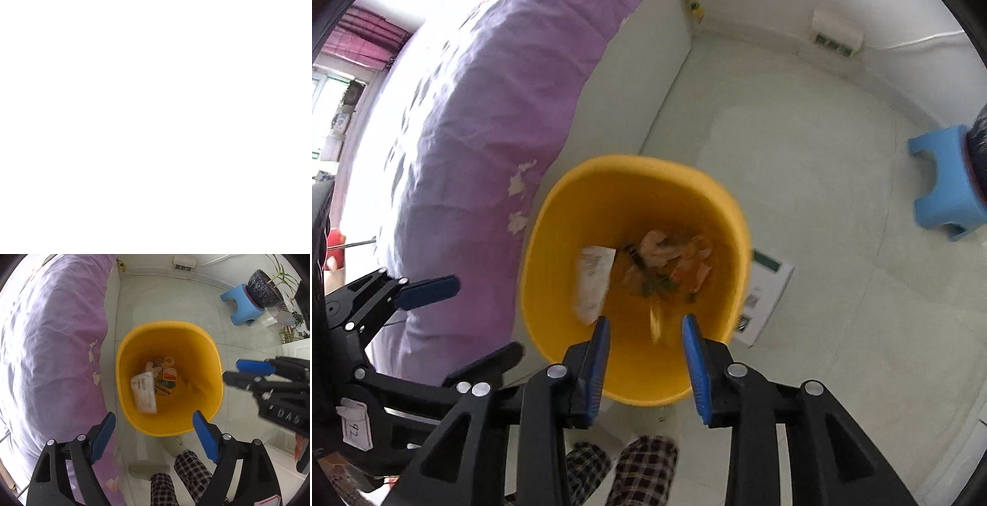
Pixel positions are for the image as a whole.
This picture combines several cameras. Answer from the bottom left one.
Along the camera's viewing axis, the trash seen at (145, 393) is 280 millimetres out.
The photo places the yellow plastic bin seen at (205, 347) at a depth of 234 millimetres.
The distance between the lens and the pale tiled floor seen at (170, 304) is 605 millimetres.
